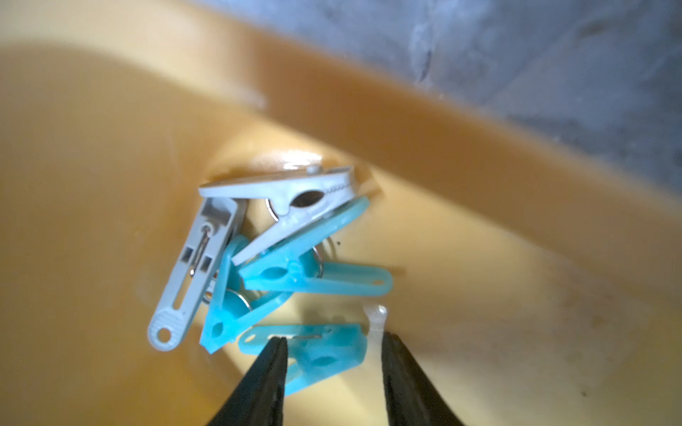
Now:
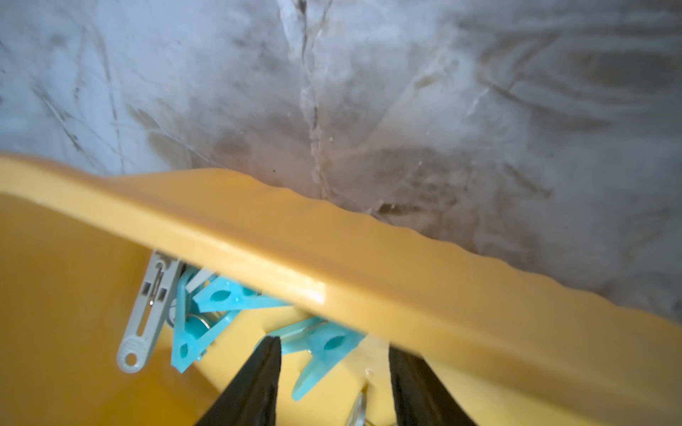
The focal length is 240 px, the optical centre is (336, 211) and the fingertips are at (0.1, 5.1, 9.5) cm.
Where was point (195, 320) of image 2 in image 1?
[234, 297]
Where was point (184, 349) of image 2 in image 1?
[218, 328]
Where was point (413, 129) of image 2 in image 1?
[559, 92]
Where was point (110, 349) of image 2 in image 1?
[140, 321]
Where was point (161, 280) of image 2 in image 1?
[206, 246]
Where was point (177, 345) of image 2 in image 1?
[210, 323]
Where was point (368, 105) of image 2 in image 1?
[503, 55]
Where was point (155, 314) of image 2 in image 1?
[195, 286]
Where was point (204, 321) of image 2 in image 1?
[243, 299]
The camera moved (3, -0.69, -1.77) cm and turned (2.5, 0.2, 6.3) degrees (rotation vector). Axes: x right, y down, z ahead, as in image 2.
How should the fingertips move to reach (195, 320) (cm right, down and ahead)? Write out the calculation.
Same point in image 1: (234, 297)
Lens distortion: small
Corrected for the turn = (234, 297) rotated by (-2.5, -0.2, -6.3) degrees = (242, 320)
Parallax in x = 242 - 195 = 47 px
Pixels from centre = 242 - 336 = -94 px
Depth = (focal length * move right - pixels from centre * move ahead) / parallax = (240 * 3 - (-94) * (-1.77)) / 47 = (720 - 166.38) / 47 = 553.62 / 47 = 11.8 cm
Right of the camera ≈ -6.9 cm
Down from the camera ≈ 5.0 cm
From the fingertips = (right, down, depth) - fingertips = (-6.9, 5.0, 11.8) - (0.1, 5.1, 9.5) = (-7.0, -0.1, 2.3) cm
Would the fingertips close on that exact spot? no
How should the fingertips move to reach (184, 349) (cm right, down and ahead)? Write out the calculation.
Same point in image 1: (218, 328)
Lens distortion: small
Corrected for the turn = (218, 328) rotated by (-2.5, -0.2, -6.3) degrees = (229, 354)
Parallax in x = 229 - 184 = 45 px
Pixels from centre = 229 - 336 = -107 px
Depth = (focal length * move right - pixels from centre * move ahead) / parallax = (240 * 3 - (-107) * (-1.77)) / 45 = (720 - 189.39) / 45 = 530.61 / 45 = 11.8 cm
Right of the camera ≈ -7.5 cm
Down from the camera ≈ 6.3 cm
From the fingertips = (right, down, depth) - fingertips = (-7.5, 6.3, 11.8) - (0.1, 5.1, 9.5) = (-7.6, 1.2, 2.3) cm
Would the fingertips close on that exact spot? no
